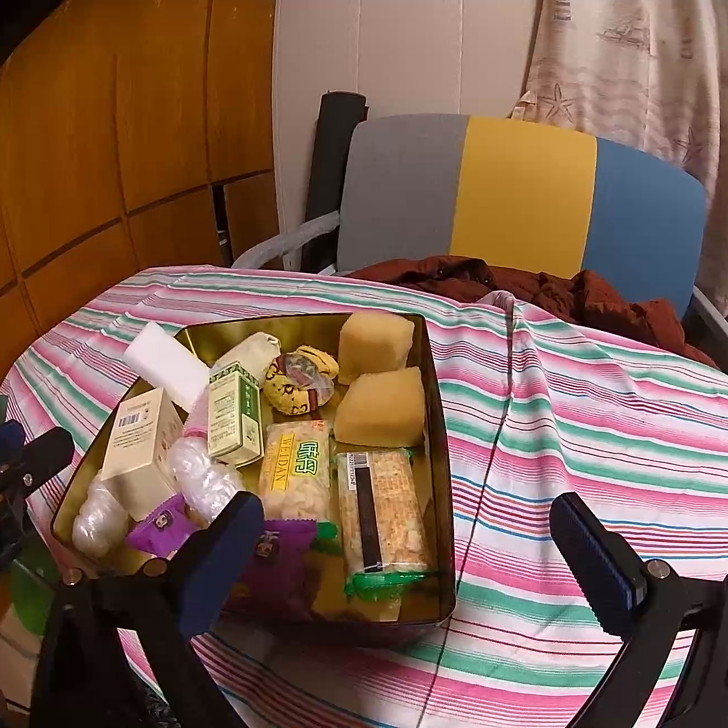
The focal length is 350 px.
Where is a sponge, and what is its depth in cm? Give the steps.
Pixel: (383, 407)
Opposite edges: (338, 407), (424, 407)
Span in the image = 424 - 338 = 86 px
True span ≈ 6.7 cm
Distance = focal length × true span / span in the image = 350 × 6.7 / 86 = 27.3 cm
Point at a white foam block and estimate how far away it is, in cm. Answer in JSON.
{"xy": [153, 355], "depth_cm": 26.0}
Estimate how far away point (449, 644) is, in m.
0.157
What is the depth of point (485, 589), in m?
0.184
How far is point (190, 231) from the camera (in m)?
0.935
